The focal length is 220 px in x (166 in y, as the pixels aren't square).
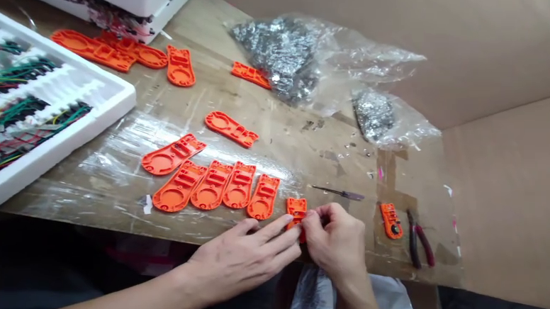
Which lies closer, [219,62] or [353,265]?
[353,265]

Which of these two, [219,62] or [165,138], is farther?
[219,62]

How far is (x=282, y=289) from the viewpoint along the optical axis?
602mm

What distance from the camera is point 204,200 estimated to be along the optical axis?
0.925ft

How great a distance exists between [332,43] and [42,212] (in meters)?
0.551

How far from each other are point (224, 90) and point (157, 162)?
0.203 metres

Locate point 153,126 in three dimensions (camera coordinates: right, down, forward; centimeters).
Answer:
(-16.6, -5.0, 30.1)

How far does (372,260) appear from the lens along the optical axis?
1.306 ft

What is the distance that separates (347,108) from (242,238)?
1.504 ft

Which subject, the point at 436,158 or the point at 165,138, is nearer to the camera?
the point at 165,138

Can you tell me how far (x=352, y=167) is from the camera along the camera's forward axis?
482 mm

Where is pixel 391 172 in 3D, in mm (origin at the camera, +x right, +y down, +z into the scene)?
(272, 58, 548)

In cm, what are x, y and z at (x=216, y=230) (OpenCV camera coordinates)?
(-7.8, 13.4, 27.8)

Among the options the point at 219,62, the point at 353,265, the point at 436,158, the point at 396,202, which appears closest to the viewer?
the point at 353,265

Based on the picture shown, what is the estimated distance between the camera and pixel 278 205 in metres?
0.344

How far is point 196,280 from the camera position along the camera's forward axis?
0.712 feet

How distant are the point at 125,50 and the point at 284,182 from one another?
34.2 centimetres

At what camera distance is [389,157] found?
1.854 feet

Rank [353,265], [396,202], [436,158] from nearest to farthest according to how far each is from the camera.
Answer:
[353,265] → [396,202] → [436,158]

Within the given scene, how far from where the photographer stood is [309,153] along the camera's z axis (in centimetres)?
43.1

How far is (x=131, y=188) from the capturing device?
25.1 centimetres

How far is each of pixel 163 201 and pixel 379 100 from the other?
549 millimetres

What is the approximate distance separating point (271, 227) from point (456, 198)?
23.80 inches
